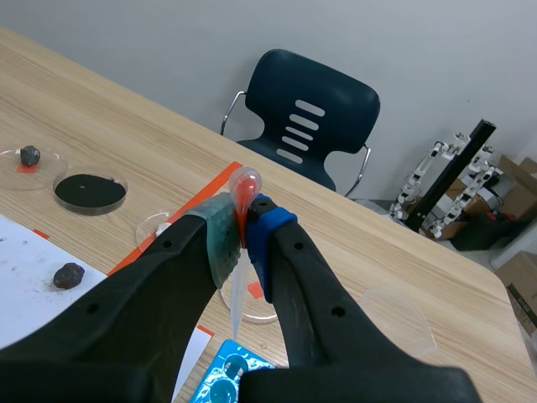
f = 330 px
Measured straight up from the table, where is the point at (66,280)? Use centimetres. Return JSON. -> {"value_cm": 1.5}
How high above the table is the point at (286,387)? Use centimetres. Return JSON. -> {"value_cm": 28.6}
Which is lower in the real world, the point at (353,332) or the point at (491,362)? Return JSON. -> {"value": "point at (491,362)"}
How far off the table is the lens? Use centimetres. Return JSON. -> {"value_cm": 33.2}
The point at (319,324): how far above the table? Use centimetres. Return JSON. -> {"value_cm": 28.3}
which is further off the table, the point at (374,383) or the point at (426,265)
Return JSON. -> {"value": "point at (374,383)"}
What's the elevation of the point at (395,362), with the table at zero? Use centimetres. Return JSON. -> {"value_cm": 28.8}
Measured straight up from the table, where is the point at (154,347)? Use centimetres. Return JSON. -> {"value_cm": 25.8}
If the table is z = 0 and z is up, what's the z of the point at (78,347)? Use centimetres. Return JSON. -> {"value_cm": 27.6}
